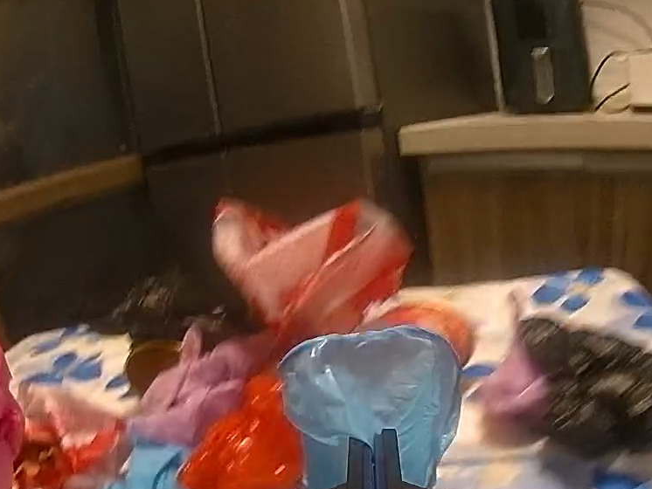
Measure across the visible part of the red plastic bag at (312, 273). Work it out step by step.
Real size ≈ 10.5 cm
Edges: (226, 273), (402, 273)
Size in pixels = 402 − 226 = 176 px
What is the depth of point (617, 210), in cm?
83.8
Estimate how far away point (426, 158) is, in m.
1.00
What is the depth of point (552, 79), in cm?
105.0
